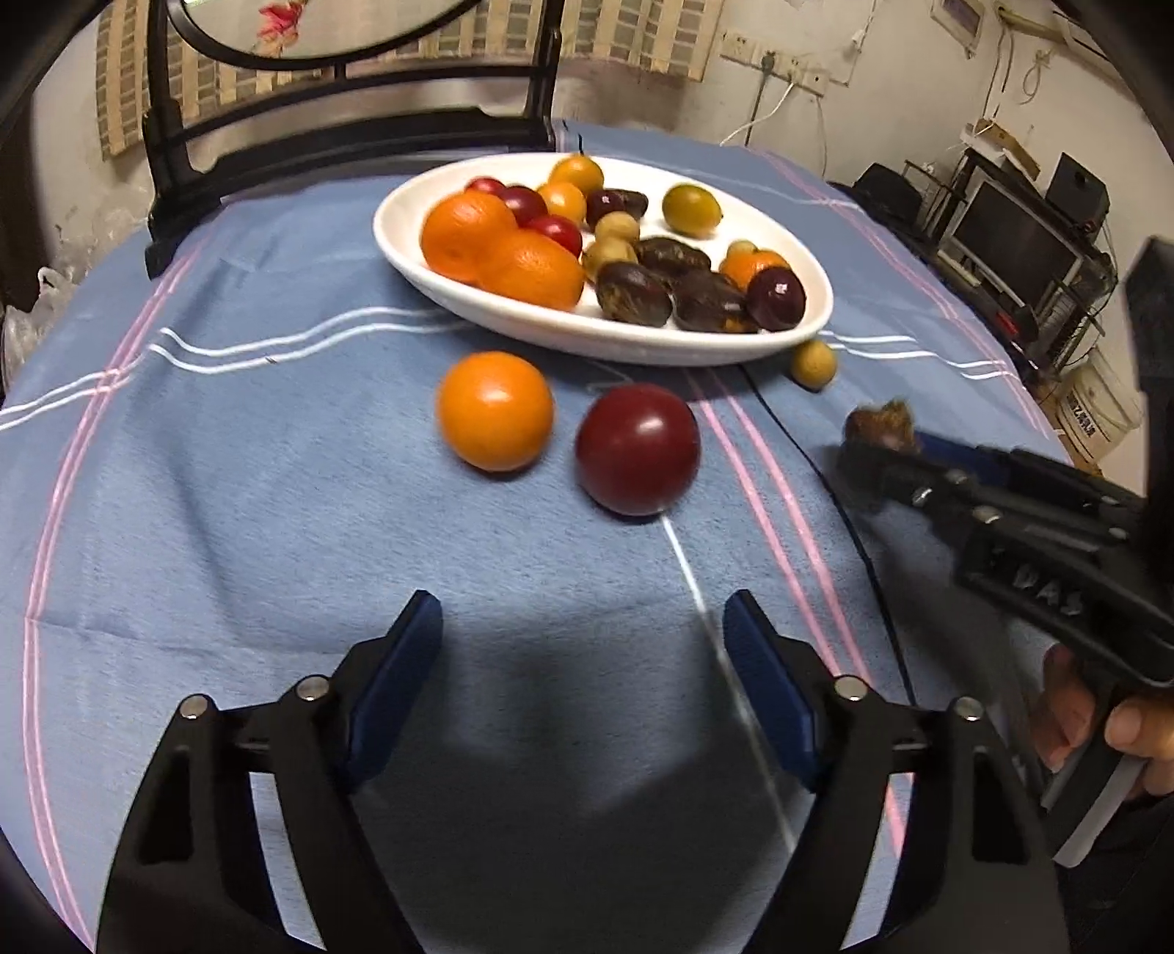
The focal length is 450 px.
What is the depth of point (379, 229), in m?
0.17
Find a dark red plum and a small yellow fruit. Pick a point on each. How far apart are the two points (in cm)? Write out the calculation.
Dark red plum: at (637, 450), depth ≈ 12.5 cm
Small yellow fruit: at (813, 364), depth ≈ 19.2 cm
Gap across the image ≈ 10.8 cm
Depth gap = 19.2 − 12.5 = 6.7 cm
Straight-line distance = √(gap across the image² + depth gap²) = √(10.8² + 6.7²) = 12.7 cm
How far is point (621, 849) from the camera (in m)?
0.09
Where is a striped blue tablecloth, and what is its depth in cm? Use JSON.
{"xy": [221, 478], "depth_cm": 12.8}
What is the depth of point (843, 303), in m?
0.27
